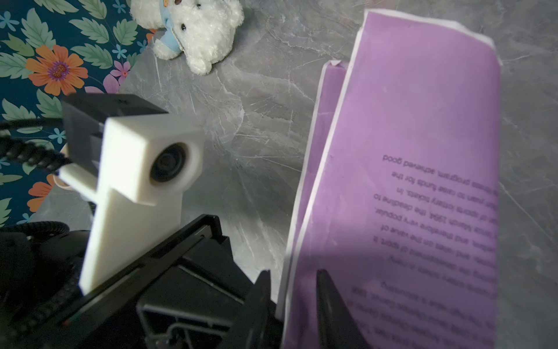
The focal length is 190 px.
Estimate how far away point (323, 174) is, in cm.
10.9
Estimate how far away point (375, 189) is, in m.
0.105
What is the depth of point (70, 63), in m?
0.467
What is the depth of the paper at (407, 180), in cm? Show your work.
Physical size ≈ 9.3 cm
Edge pixels: (315, 179), (497, 182)
Size in the image = √((497 − 315)² + (182 − 179)²) = 182 px
Depth = focal length × physical size ÷ size in the image = 190 × 9.3 ÷ 182 = 9.7 cm
